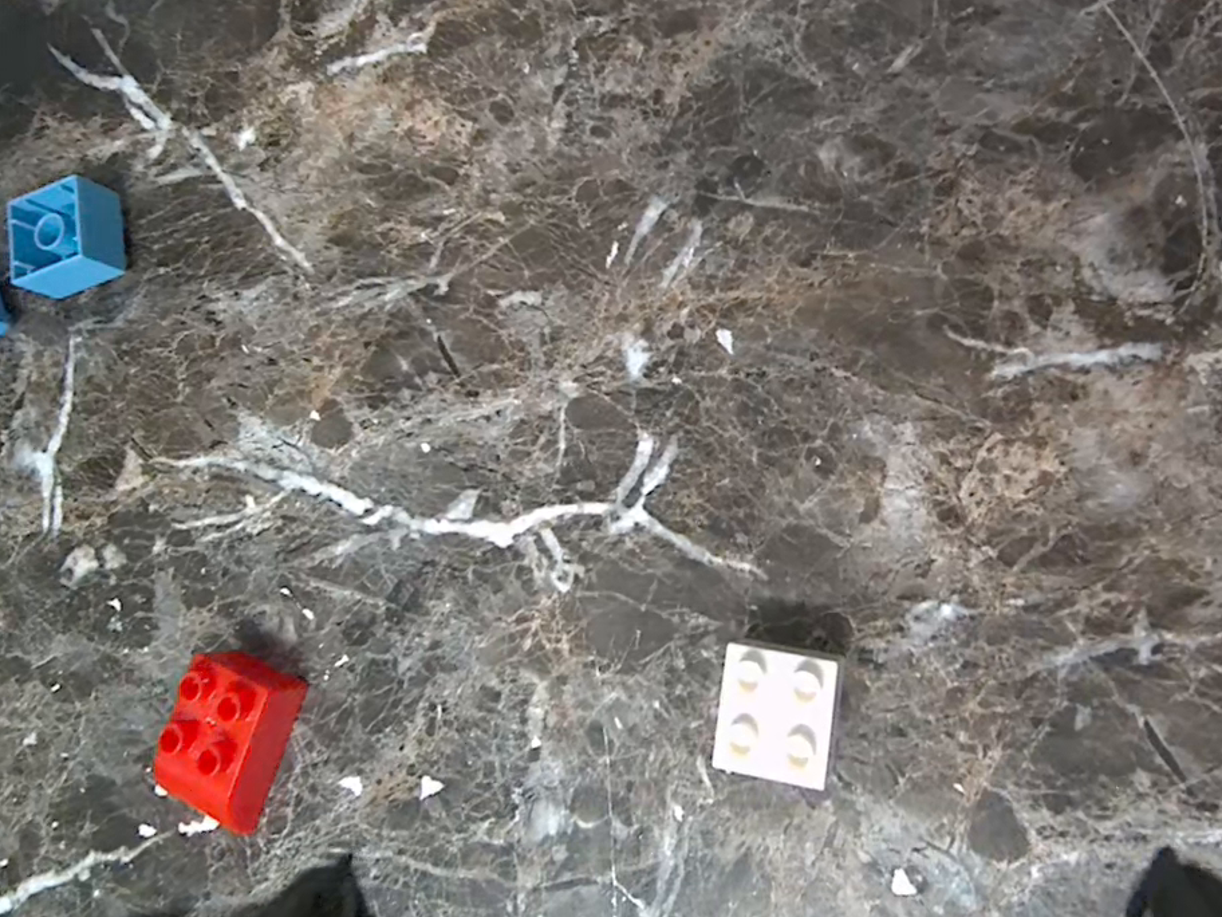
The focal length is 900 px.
The oblong light blue lego brick @ [63, 221] has a width of 4.3cm.
From the look of it, the oblong light blue lego brick @ [63, 221] is 33.6cm from the camera.
